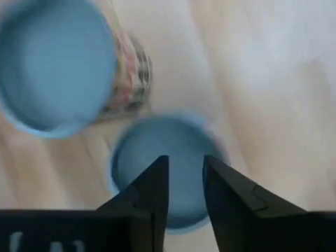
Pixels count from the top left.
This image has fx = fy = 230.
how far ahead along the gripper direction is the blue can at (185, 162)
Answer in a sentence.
Along where the gripper points, the separation between its tips and the blue can at (185, 162) is 3.5 centimeters.
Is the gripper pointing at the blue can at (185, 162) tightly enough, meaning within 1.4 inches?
Yes.
